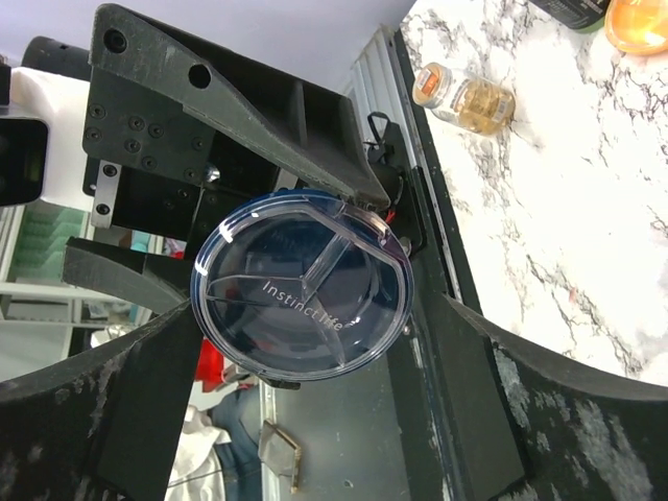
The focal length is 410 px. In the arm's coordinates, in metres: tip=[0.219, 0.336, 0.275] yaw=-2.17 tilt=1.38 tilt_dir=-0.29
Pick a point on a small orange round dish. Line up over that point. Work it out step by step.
Small orange round dish: at (637, 23)
Going straight down, the gripper lands at: (320, 306)
Offset right in the image ≈ 0.052 m
Offset up in the image ≈ 0.229 m
Image right, in the arm's axes = (cos(yaw), sin(yaw)) = (cos(-2.17), sin(-2.17)) = (-0.564, -0.826)
Image up, in the arm's axes = (-sin(yaw), cos(yaw)) = (0.826, -0.564)
Move = offset right · image right + offset up · image up = 0.052 · (-0.564, -0.826) + 0.229 · (0.826, -0.564) = (0.160, -0.172) m
Goal = tip + move = (0.219, 0.336) + (0.160, -0.172) = (0.379, 0.164) m
Distance to move = √(0.160² + (-0.172)²) = 0.235 m
Lined up before moving (within 0.02 m)? 0.235 ≥ 0.02, so no
